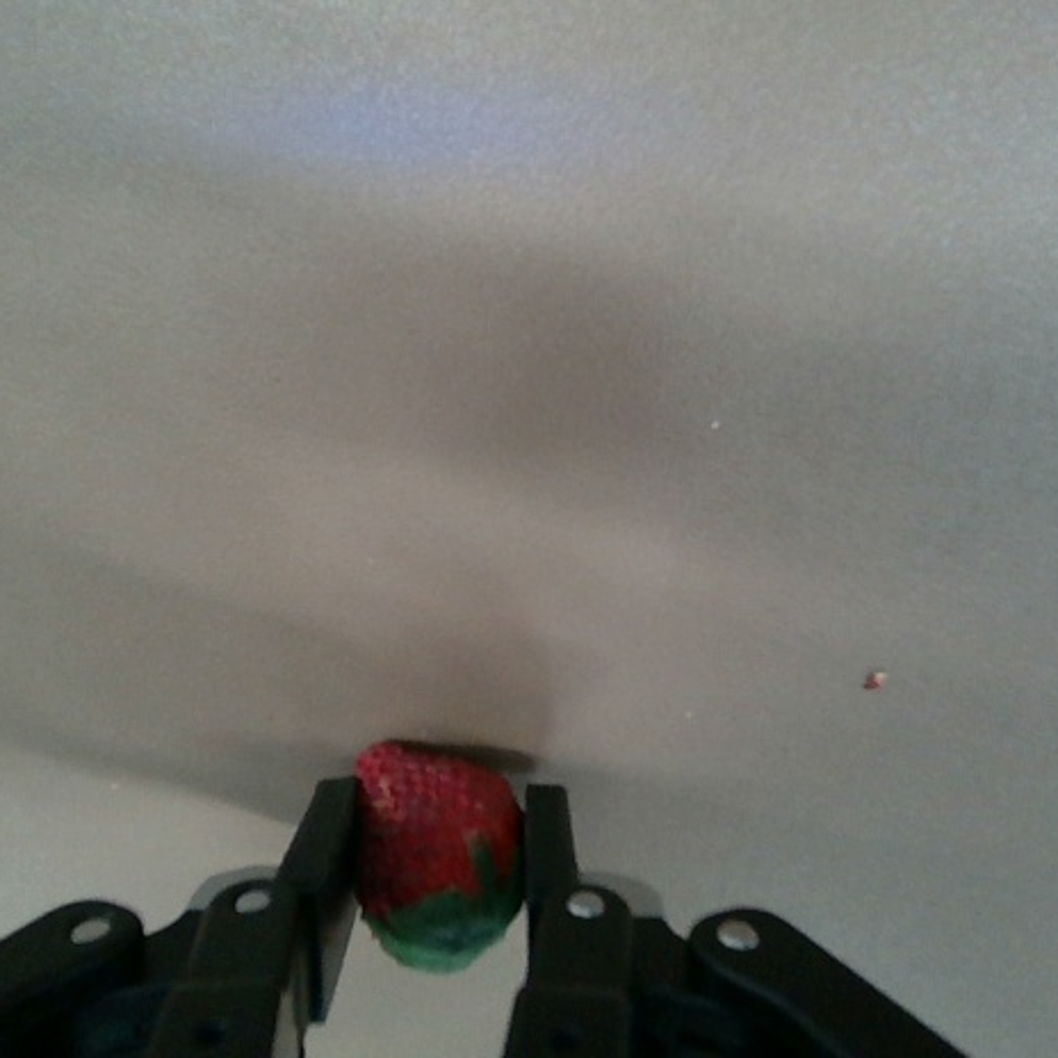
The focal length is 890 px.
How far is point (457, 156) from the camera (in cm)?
11.9
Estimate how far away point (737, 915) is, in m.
0.111
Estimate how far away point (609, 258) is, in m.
0.123
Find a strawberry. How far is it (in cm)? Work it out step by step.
Position in the image: (441, 874)
Endpoints: (438, 753), (438, 972)
Size in the image = 972 − 753 = 219 px
Actual size ≈ 3.4 cm
Depth = focal length × actual size / size in the image = 890 × 3.4 / 219 = 13.8 cm
